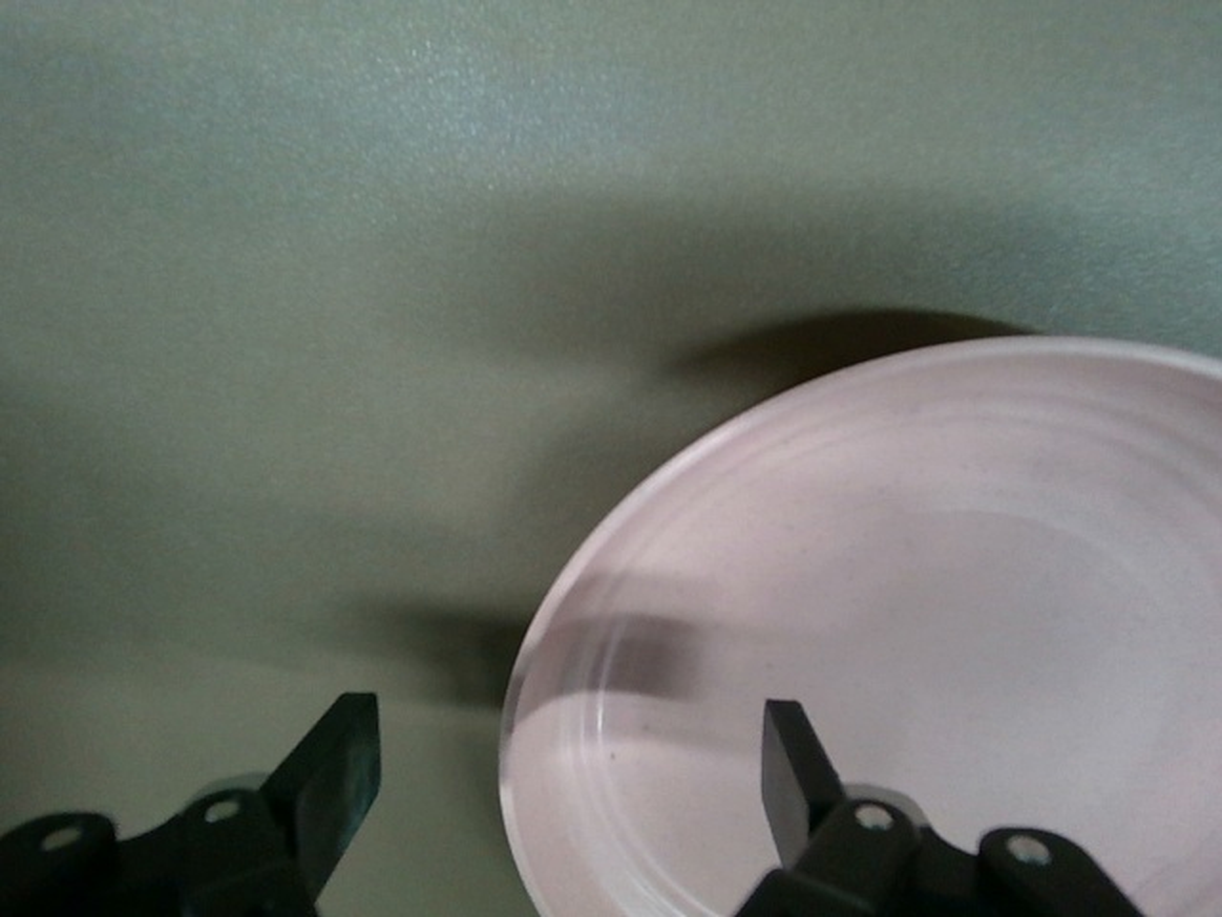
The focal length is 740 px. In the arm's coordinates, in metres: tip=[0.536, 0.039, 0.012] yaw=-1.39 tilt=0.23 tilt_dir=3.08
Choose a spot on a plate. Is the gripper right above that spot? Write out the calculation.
Plate: pixel (951, 545)
Going straight down, the gripper lands at: (573, 728)
Error right in the picture ≈ 0.083 m
Error up in the picture ≈ 0.043 m
Picture right, in the arm's axes = (cos(yaw), sin(yaw)) = (cos(-1.39), sin(-1.39)) = (0.180, -0.984)
Picture up, in the arm's axes = (-sin(yaw), cos(yaw)) = (0.984, 0.180)
Move = error right * picture right + error up * picture up = 0.083 * (0.180, -0.984) + 0.043 * (0.984, 0.180) = (0.057, -0.074) m
Goal = tip + move = (0.536, 0.039) + (0.057, -0.074) = (0.593, -0.035) m
Length of the move = sqrt(0.057^2 + (-0.074)^2) = 0.093 m
Lined up (within 0.02 m)? 0.093 >= 0.02, so no
